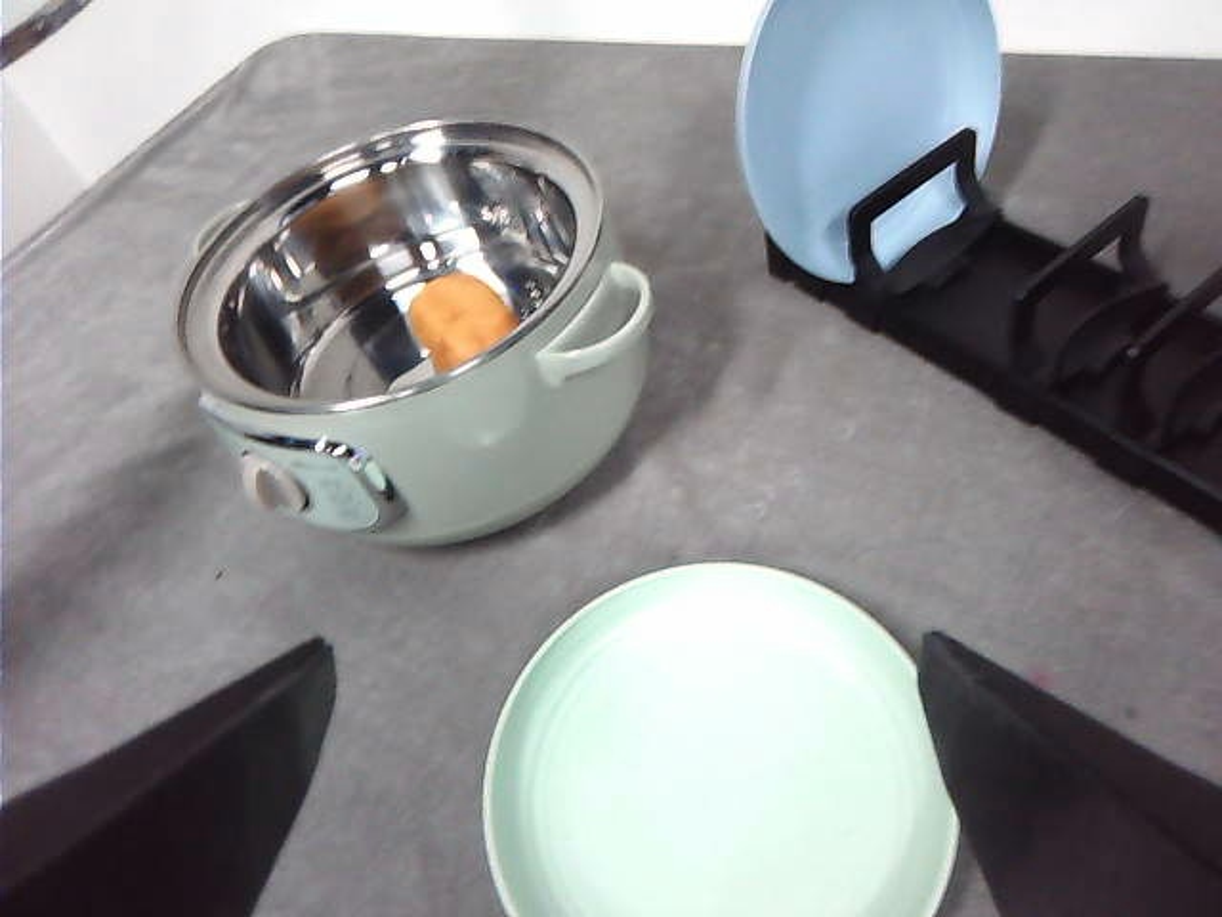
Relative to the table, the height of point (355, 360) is 0.047 m.
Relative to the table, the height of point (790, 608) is 0.017 m.
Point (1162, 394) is 0.023 m above the table.
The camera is 0.394 m above the table.
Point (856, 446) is 0.000 m above the table.
